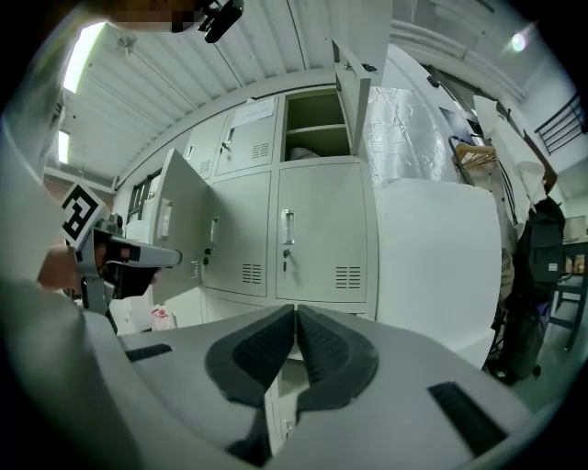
depth of the surface at (320, 240)
Measure in mm. Leave out the unit.
389

depth of the swung-out door @ (184, 226)
Measure in mm. Leave out the unit.
373

depth of the surface at (302, 207)
Measure in mm. Leave out the unit.
411

depth of the surface at (314, 185)
Measure in mm. Leave out the unit.
410

depth of the surface at (316, 124)
Measure in mm. Leave out the unit.
644

depth of the surface at (410, 221)
Measure in mm. Leave out the unit.
290

